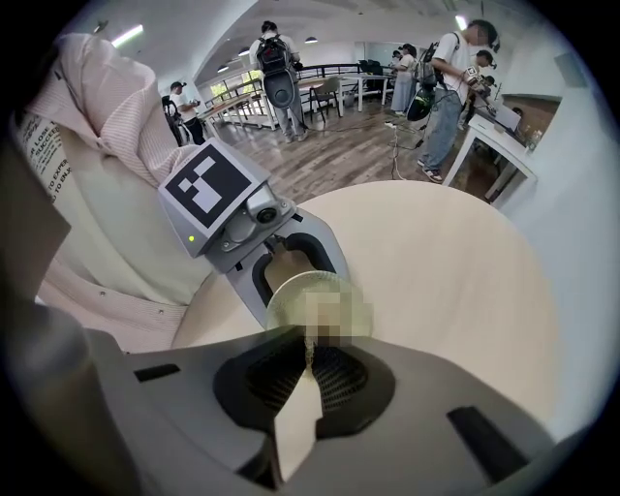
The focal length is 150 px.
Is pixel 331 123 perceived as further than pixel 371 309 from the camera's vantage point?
Yes

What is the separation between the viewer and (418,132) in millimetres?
1746

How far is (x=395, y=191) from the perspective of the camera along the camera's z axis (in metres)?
0.266

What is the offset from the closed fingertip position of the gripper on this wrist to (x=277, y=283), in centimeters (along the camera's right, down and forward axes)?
(-4.5, -0.2, 11.5)

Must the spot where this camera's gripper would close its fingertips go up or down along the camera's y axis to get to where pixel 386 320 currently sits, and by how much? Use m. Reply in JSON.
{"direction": "down", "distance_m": 0.044}

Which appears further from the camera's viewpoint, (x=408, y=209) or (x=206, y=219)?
(x=408, y=209)

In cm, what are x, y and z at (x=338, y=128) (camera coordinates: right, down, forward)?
(44.5, -199.2, 196.3)

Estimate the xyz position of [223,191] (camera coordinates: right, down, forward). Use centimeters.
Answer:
(-7.0, -4.7, 10.2)

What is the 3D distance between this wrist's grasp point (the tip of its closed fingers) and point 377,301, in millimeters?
135

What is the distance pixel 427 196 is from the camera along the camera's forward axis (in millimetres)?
252

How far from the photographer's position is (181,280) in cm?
21.5

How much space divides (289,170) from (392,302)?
5.886 feet

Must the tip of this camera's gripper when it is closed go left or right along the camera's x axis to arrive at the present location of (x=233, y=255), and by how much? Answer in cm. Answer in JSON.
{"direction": "left", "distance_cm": 6.5}

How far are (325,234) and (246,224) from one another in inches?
3.06

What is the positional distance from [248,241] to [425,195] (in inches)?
13.50

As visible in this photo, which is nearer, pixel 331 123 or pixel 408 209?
pixel 408 209

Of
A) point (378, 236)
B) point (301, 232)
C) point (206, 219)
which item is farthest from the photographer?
point (378, 236)

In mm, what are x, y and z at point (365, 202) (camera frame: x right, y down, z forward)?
(105, -91, 265)

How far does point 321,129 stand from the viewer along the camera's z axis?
6.594 feet

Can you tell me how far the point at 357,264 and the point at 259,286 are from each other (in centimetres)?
15.0

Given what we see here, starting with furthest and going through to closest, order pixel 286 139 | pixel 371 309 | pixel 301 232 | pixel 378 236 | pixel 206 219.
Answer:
pixel 286 139 > pixel 378 236 > pixel 371 309 > pixel 301 232 > pixel 206 219

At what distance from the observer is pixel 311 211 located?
27.2 centimetres

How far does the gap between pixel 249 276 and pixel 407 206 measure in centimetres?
29.3

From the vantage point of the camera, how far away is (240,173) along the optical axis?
105mm

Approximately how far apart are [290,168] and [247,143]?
140.6cm

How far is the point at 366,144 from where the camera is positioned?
5.447 ft

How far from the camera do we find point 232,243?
125mm
